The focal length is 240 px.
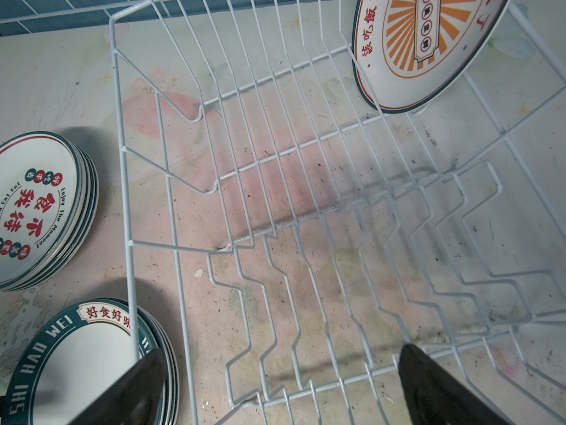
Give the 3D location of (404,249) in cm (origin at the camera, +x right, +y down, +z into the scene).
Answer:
(12.9, 3.7, 25.5)

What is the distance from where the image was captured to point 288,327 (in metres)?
0.251

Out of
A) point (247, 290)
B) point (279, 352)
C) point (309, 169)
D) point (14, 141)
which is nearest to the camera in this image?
point (279, 352)

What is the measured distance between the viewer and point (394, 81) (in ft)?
0.885

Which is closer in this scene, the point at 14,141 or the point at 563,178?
the point at 563,178

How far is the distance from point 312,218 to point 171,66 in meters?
0.337

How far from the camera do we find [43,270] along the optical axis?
10.77 inches

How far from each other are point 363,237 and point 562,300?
0.598 feet

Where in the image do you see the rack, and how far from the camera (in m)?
(301, 205), 0.288 m

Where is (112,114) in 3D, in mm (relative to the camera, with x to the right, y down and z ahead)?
(-275, -147, 386)

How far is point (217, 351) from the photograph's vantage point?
0.254 m

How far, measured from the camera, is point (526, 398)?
20.4 centimetres

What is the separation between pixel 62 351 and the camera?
0.251 metres

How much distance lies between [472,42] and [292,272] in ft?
0.796

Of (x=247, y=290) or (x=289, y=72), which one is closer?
(x=247, y=290)

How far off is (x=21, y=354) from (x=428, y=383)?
1.478 feet

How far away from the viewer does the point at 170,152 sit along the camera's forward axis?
0.344 metres

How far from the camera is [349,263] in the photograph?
26.0cm
